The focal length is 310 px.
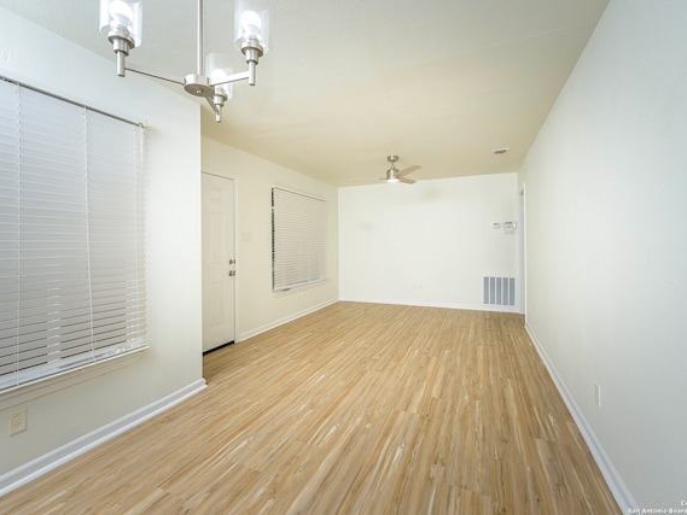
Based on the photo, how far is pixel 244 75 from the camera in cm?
126

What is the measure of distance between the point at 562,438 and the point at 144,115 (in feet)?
12.2

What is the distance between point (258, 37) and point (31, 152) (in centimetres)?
156

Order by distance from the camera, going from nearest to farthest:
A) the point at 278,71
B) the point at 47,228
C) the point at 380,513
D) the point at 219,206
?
the point at 380,513, the point at 47,228, the point at 278,71, the point at 219,206

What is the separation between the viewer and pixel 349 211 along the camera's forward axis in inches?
273

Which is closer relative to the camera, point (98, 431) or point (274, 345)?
point (98, 431)

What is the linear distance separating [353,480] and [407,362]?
70.8 inches

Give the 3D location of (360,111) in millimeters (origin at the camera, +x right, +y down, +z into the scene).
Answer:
(160, -1388, 2923)

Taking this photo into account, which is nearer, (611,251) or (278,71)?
(611,251)

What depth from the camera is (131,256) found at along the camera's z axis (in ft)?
7.40

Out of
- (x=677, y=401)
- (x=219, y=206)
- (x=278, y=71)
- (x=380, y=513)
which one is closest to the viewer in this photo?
(x=677, y=401)

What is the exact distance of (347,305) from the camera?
6.47 meters

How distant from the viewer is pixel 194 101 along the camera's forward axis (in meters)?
2.72

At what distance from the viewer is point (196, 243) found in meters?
2.75

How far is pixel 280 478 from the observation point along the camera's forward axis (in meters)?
1.71

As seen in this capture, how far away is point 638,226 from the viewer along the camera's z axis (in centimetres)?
135

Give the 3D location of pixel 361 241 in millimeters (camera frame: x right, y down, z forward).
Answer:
(403, -349, 6849)

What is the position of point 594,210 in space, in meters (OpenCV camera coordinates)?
(1.51, -0.28, 1.84)

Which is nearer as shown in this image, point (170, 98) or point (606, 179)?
point (606, 179)

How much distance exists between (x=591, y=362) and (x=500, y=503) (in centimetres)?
106

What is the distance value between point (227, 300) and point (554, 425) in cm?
362

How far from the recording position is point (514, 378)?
2924mm

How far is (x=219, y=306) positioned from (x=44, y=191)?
237 cm
